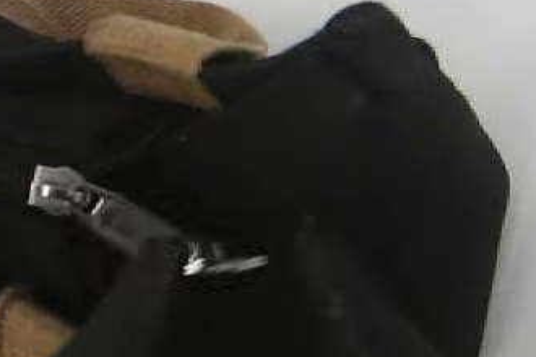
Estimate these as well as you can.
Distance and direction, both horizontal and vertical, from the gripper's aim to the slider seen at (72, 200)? That's 2.7 cm left and 0.8 cm up.
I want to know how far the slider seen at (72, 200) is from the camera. About 13.4 cm from the camera.
